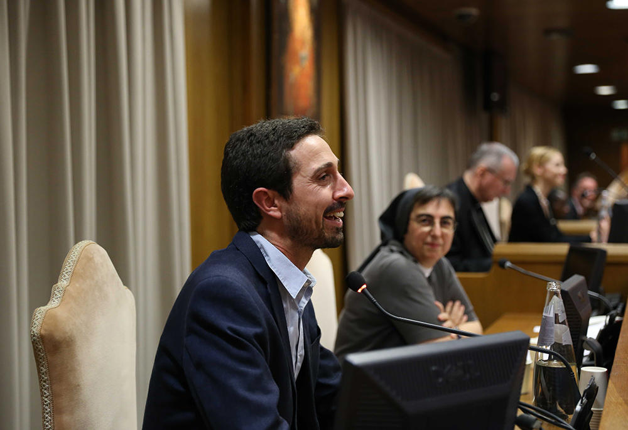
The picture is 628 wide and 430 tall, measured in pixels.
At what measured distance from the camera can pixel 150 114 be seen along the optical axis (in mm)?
2695

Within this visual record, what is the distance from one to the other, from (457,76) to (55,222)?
5461 mm

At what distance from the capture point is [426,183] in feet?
19.9

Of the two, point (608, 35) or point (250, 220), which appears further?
point (608, 35)

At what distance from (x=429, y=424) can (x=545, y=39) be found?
20.3 feet

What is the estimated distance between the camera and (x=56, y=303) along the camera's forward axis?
1233 mm

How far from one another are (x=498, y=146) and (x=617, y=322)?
92.6 inches

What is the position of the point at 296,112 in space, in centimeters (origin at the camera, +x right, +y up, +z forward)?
(-10, 61, 375)

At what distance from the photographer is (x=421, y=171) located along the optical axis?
5.88 meters

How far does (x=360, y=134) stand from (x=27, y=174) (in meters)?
2.87

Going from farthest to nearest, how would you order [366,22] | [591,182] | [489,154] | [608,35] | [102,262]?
[591,182]
[608,35]
[366,22]
[489,154]
[102,262]

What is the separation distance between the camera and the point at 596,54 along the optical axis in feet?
23.1

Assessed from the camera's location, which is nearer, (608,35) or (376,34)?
(376,34)

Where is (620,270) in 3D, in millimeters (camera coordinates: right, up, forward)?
(1513, -273, 3127)

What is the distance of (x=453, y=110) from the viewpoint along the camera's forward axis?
22.1ft

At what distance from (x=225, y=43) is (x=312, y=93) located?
0.69 m

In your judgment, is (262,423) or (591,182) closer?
(262,423)

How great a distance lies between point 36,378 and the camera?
213cm

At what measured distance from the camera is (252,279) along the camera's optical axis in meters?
1.20

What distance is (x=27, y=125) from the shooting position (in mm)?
2131

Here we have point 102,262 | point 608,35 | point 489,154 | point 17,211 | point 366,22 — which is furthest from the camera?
point 608,35

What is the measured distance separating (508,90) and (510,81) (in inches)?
12.7

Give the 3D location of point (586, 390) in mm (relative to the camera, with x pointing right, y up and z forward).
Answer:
(541, -348, 1255)
